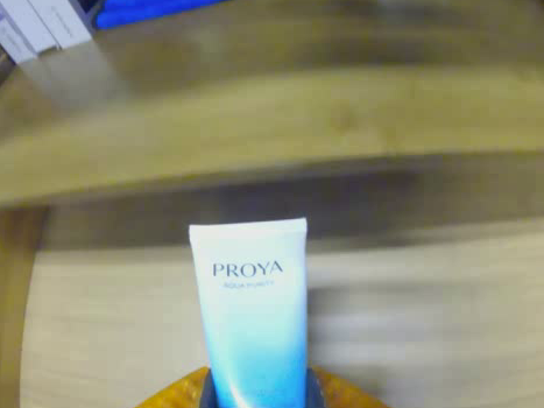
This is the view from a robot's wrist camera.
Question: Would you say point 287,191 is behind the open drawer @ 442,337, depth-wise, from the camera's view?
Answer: Yes.

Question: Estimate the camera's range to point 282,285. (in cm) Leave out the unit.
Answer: 12.0

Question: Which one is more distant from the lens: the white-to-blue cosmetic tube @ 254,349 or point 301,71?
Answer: point 301,71

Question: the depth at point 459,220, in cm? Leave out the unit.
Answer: 26.3

